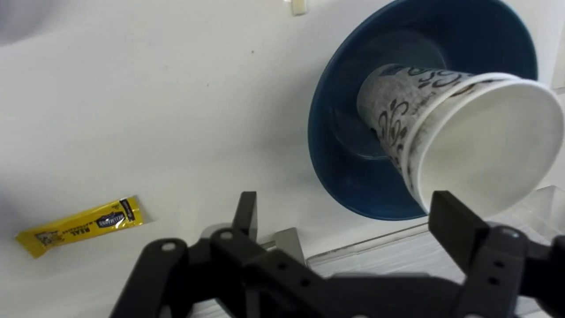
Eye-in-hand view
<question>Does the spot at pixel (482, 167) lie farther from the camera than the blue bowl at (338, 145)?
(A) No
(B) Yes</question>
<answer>A</answer>
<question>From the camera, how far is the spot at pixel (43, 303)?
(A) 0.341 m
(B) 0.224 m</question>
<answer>A</answer>
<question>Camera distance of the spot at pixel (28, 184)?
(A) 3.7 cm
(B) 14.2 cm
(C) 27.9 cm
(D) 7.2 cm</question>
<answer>C</answer>
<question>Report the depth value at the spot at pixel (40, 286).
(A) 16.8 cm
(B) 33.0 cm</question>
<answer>B</answer>
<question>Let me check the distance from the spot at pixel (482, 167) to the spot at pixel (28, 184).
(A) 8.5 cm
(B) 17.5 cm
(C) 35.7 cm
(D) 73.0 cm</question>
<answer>C</answer>
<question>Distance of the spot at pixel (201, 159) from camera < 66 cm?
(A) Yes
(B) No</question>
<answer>A</answer>
